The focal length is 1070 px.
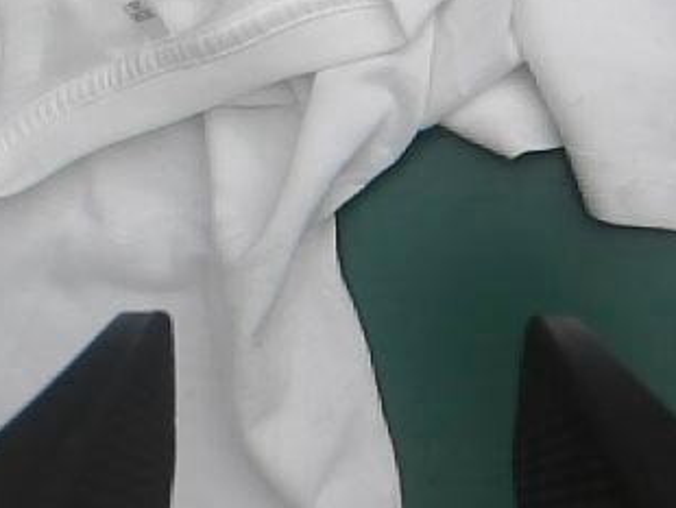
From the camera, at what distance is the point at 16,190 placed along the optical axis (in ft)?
1.17

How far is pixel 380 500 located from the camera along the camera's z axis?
1.128ft

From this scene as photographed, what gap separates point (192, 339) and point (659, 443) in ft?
0.88

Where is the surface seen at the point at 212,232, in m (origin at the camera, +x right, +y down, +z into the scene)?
(-0.041, -0.007, 0.351)

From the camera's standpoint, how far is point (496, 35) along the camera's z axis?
0.32 metres

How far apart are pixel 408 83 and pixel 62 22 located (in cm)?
12.0

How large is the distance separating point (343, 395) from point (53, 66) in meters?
0.14

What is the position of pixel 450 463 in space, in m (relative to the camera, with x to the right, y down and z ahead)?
(0.035, 0.064, 0.348)

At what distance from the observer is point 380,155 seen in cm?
33.8

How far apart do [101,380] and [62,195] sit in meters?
0.27

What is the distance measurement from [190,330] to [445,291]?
0.08 metres

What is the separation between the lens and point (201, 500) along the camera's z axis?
1.155 ft

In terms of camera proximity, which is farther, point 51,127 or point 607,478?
point 51,127

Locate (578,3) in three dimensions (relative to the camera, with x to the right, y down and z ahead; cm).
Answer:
(7.2, -7.5, 31.6)

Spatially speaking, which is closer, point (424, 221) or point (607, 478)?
point (607, 478)

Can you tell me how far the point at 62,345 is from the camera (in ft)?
1.19

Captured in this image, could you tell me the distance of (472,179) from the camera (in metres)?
0.34

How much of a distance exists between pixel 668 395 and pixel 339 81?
0.14 metres

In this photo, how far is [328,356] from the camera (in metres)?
0.34

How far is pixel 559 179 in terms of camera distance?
34.2cm
